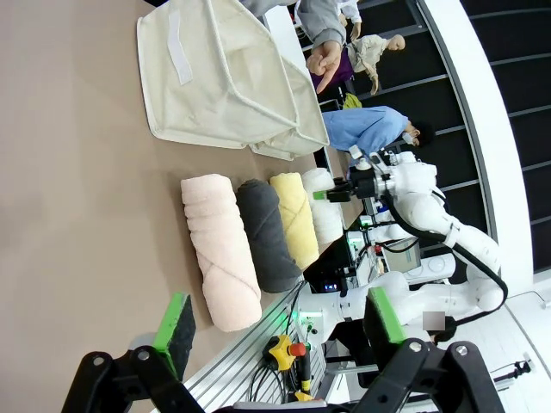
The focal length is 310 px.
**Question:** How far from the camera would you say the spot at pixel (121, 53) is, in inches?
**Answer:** The camera is 14.3 in from the spot at pixel (121, 53).

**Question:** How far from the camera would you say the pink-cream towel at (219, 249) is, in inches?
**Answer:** The camera is 15.7 in from the pink-cream towel at (219, 249).

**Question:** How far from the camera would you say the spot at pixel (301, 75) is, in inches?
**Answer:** The camera is 32.7 in from the spot at pixel (301, 75).

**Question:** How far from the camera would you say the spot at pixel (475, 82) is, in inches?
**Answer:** The camera is 128.5 in from the spot at pixel (475, 82).

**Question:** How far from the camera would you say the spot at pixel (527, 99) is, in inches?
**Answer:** The camera is 117.8 in from the spot at pixel (527, 99).

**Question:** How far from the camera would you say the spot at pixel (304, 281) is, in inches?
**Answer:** The camera is 45.6 in from the spot at pixel (304, 281).

